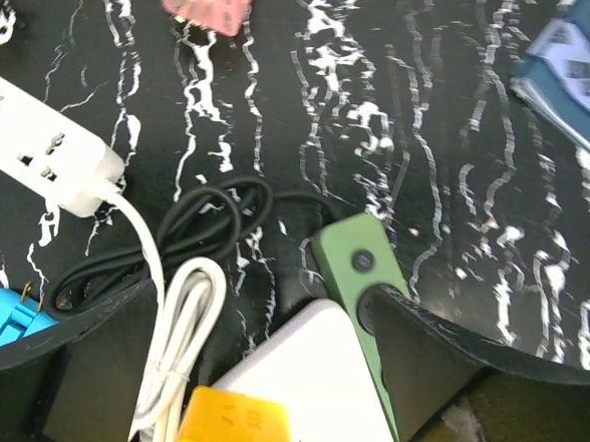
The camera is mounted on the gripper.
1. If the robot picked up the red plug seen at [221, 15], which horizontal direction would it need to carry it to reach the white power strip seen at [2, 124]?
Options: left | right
left
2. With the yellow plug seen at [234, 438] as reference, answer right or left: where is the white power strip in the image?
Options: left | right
left
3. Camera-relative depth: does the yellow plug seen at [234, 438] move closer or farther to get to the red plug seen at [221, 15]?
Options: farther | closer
farther
